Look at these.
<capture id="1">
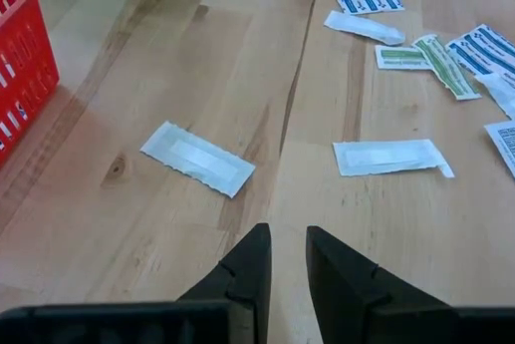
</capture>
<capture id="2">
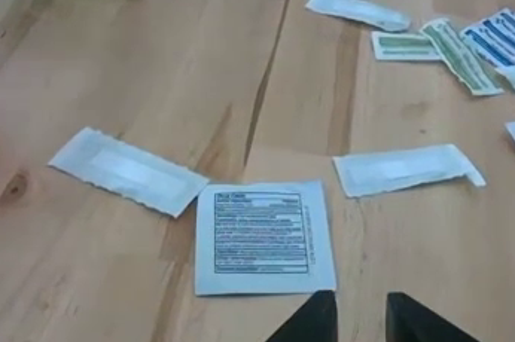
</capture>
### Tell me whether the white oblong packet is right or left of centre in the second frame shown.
right

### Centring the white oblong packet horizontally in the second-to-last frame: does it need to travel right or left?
right

